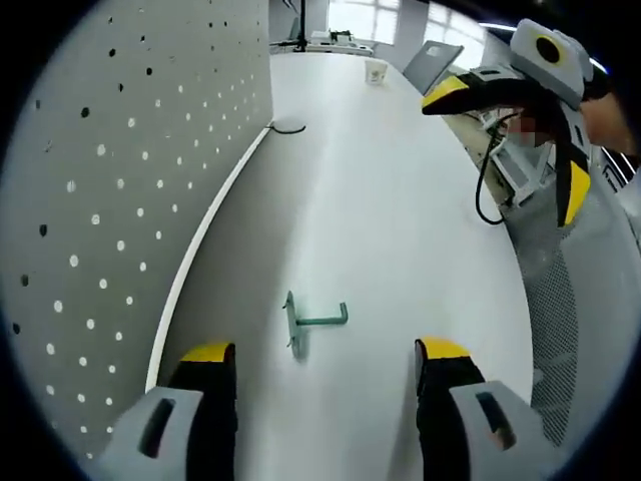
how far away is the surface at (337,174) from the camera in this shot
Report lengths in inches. Estimated at 9.1 inches.
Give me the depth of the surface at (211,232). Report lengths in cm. Estimated at 18.2 centimeters.
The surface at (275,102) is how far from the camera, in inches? Maybe 14.5 inches.
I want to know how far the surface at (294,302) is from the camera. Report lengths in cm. Roughly 15.2 centimeters from the viewpoint.
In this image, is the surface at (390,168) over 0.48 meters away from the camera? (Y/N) N
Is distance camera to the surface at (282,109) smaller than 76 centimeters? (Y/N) Y
